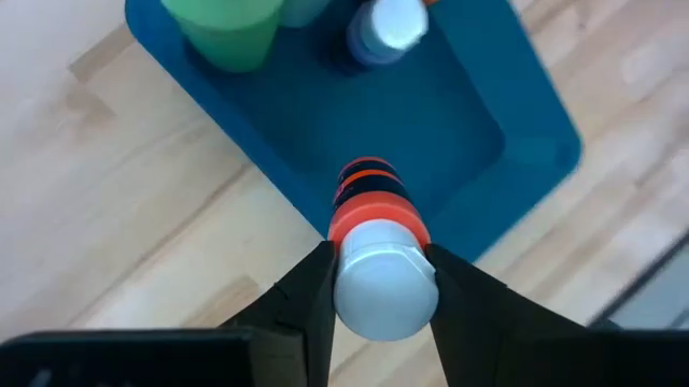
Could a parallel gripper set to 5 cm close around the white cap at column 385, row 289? Yes
